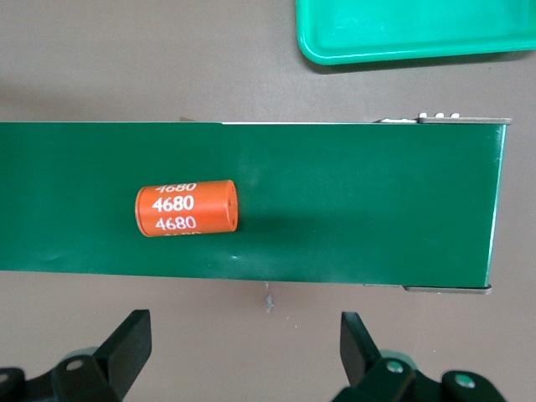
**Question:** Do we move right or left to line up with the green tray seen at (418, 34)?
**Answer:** My answer: right.

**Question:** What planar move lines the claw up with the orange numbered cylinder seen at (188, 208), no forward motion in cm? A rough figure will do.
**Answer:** Just 6 centimetres to the left and 4 centimetres up.

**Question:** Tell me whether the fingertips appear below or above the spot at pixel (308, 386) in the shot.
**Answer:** In the shot, the fingertips are above the spot at pixel (308, 386).

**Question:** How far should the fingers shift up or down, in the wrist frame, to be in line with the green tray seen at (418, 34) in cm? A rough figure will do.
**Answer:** 21 centimetres up.

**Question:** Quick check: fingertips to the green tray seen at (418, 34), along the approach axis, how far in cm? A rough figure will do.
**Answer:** Looks like 19 centimetres.

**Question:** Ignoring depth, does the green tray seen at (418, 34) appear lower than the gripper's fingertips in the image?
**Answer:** No.

